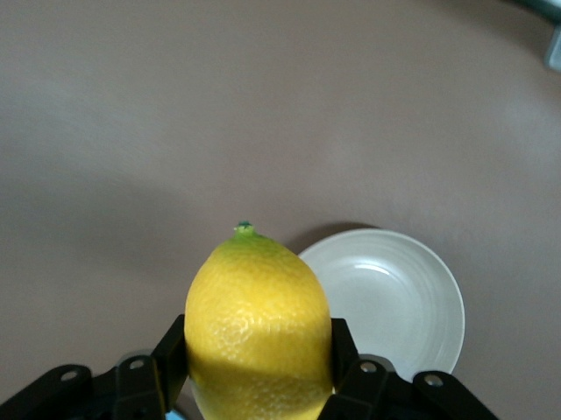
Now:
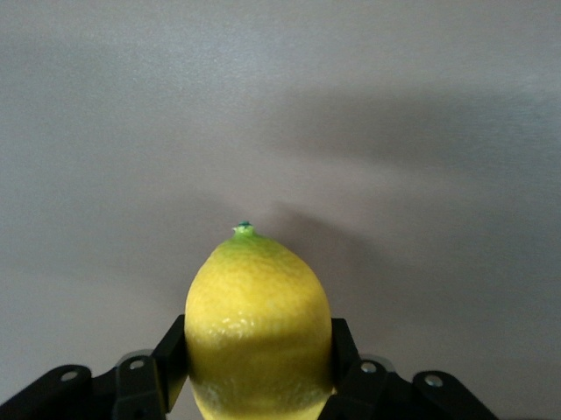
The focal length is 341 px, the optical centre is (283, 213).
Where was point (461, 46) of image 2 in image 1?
[28, 129]
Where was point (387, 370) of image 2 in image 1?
on the gripper
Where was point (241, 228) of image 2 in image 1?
moved
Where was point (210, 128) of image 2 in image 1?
out of view
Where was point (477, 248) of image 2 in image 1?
[46, 246]
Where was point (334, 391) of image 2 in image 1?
moved
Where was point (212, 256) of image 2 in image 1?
moved
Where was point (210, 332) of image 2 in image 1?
moved
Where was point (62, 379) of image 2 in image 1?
on the gripper
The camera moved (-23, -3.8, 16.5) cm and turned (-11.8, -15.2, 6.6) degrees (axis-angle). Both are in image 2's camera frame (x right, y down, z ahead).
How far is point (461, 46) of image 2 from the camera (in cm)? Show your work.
Match in image 1: (28, 129)
Lens distortion: small
Corrected for the turn = (28, 129) rotated by (11.8, 15.2, -6.6) degrees = (127, 92)
Disparity in x = 127 − 461 = -334 px
Pixels from centre = 127 − 283 = -156 px
Depth = (focal length × move right − pixels from centre × move ahead) ÷ disparity = (341 × (-23) − (-156) × 16.5) ÷ (-334) = (-7843 − (-2574)) ÷ (-334) = -5269 ÷ (-334) = 15.8 cm
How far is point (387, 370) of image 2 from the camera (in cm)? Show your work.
Match in image 1: it moves with the camera, so can't triangulate
Depth ≈ 11.2 cm
